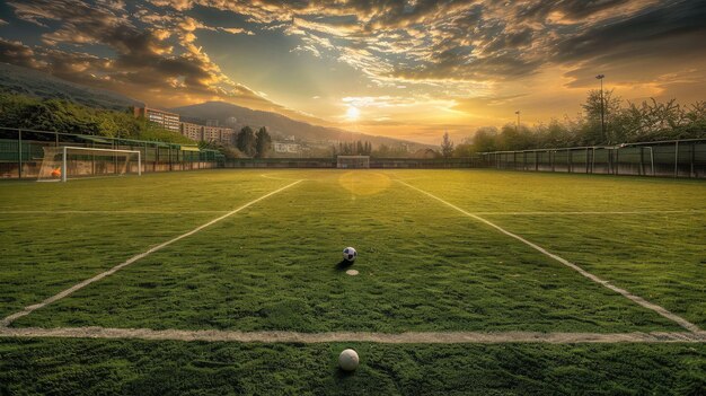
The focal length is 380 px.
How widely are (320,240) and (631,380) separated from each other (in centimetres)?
530

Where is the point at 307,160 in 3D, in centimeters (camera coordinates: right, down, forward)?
(-881, -717, 7412)

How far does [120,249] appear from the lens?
650 cm

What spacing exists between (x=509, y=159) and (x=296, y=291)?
56.2 metres

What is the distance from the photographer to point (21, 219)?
981cm

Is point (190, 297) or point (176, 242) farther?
point (176, 242)

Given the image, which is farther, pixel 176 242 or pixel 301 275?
pixel 176 242

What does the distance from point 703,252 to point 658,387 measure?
548 centimetres

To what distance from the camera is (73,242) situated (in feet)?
23.4

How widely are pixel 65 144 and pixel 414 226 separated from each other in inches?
1268

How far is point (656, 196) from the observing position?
50.9 ft

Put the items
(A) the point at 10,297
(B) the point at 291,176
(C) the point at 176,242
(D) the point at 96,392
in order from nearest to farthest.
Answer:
(D) the point at 96,392 → (A) the point at 10,297 → (C) the point at 176,242 → (B) the point at 291,176

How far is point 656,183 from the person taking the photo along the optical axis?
23312 millimetres

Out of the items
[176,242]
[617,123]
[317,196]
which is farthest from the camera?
[617,123]

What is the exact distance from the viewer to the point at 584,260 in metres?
5.85

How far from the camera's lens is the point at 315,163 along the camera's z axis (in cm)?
7331

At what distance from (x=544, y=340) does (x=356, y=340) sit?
154cm

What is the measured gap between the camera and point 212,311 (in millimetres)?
3750

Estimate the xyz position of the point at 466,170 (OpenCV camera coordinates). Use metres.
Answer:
(16.14, -3.85, 54.75)

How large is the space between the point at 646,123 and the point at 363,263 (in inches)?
2350

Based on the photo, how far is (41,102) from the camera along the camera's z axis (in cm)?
4769

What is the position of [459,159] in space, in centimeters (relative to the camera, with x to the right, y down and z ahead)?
(1930, -694, 6962)

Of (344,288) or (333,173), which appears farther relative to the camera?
(333,173)
